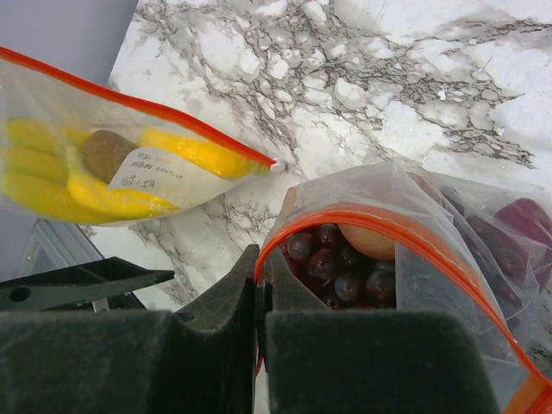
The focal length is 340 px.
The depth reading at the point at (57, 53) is 49.4 centimetres.
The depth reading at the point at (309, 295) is 8.8 centimetres.
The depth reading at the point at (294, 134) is 36.0 centimetres.
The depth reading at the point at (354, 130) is 32.7 centimetres.
